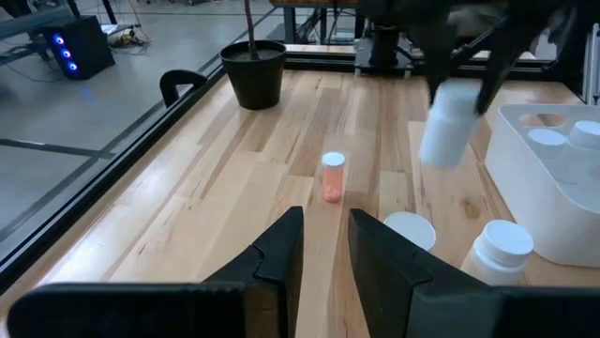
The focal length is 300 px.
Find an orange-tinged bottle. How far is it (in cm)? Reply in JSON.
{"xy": [332, 176], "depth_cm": 35.2}
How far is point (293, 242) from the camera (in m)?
0.080
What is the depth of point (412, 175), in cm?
41.4
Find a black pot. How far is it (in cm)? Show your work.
Position in the image: (255, 72)
Edge pixels: (229, 75), (281, 75)
Size in the image = 281 - 229 = 52 px
True size ~ 9.3 cm
Depth = focal length * true size / size in the image = 300 * 9.3 / 52 = 53.7 cm
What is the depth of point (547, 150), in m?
0.339
